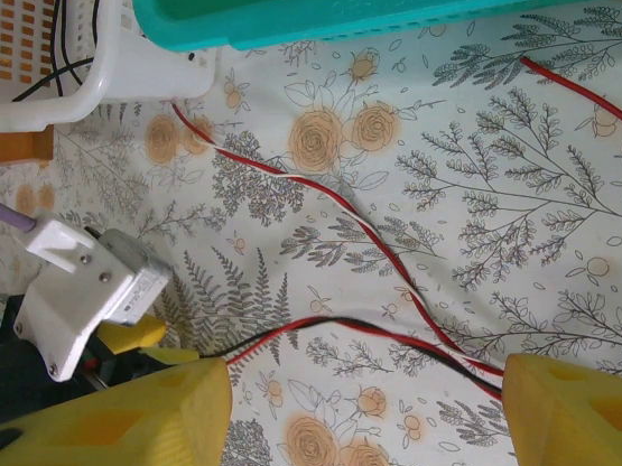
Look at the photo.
To open up space between the gripper and the white basket at pixel (130,68), which way should the gripper move sideways?
Right.
With this view, which vertical direction should the gripper go to avoid bumping into the white basket at pixel (130,68)?
Down.
